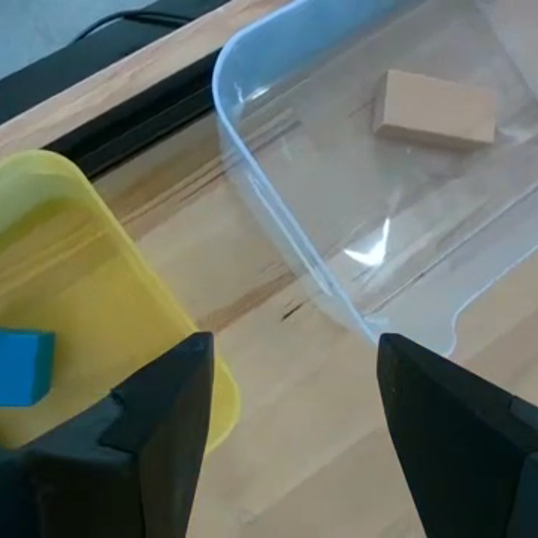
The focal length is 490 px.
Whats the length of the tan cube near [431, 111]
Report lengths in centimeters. 6.2 centimeters, roughly.
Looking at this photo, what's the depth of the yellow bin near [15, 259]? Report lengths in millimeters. The yellow bin near [15, 259] sits about 226 millimeters away.
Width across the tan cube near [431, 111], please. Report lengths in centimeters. Close to 3.2 centimeters.
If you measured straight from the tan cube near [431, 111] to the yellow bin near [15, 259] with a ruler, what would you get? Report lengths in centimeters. Around 21.5 centimeters.
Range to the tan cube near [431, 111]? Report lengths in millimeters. About 242 millimeters from the camera.
